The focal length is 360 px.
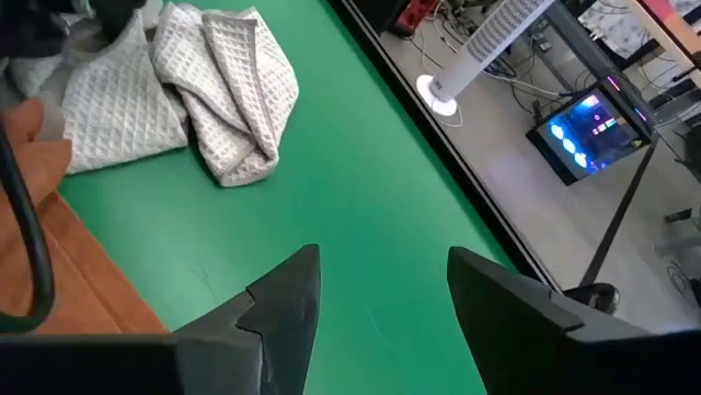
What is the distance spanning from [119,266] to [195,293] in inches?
1.92

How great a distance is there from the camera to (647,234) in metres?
2.613

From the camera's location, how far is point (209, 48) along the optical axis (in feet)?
0.965

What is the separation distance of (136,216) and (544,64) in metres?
3.122

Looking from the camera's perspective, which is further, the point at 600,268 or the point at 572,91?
the point at 572,91

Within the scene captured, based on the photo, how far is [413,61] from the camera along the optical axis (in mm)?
2155

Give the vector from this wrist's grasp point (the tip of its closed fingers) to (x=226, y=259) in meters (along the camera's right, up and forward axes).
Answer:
(-0.104, -0.026, 0.146)

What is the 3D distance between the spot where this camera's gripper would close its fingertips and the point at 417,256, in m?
0.246

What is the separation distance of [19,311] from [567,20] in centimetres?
300.3

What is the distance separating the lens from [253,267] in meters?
0.262

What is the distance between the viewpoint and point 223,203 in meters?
0.273

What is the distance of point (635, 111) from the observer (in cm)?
211.8

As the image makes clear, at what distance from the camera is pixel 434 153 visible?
43.4cm

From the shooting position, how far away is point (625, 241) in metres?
2.393

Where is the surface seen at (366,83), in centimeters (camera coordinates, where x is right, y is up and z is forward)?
(1.3, 13.9, 43.2)

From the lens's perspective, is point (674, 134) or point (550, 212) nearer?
point (550, 212)

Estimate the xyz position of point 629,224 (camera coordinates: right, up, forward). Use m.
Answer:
(1.978, -0.189, 2.544)

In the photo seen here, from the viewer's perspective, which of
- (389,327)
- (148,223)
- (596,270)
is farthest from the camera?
(596,270)

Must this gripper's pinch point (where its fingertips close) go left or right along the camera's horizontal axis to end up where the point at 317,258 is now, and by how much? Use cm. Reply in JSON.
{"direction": "left", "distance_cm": 2.1}

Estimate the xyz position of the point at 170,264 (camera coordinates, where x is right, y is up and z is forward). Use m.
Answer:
(-0.125, -0.045, 0.237)

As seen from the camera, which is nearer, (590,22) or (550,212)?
(550,212)

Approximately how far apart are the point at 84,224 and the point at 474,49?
6.311 ft

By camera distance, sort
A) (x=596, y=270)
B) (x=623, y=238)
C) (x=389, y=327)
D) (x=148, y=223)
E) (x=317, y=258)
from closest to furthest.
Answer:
(x=317, y=258) → (x=148, y=223) → (x=389, y=327) → (x=596, y=270) → (x=623, y=238)

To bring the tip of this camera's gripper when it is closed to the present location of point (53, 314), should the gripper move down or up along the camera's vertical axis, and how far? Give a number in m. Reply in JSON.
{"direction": "down", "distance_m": 0.045}

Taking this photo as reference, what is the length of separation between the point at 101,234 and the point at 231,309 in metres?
0.213

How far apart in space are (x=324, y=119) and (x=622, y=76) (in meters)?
2.740

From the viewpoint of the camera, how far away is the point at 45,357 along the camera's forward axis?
0.033m
